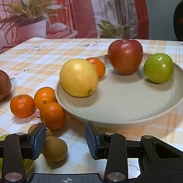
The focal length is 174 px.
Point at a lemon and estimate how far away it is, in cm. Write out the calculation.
Location: (78, 77)
Edges: (59, 77), (98, 77)
Apparent size = 98 - 59 = 39 px
True size ≈ 5.7 cm
Distance from the camera = focal length × true size / apparent size = 174 × 5.7 / 39 = 25.4 cm
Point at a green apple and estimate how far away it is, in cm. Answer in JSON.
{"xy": [158, 68], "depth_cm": 22.2}
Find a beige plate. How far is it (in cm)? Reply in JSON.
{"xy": [122, 108], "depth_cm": 21.7}
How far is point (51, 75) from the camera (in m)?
0.360
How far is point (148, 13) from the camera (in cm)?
92.5
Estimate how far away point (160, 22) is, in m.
1.324
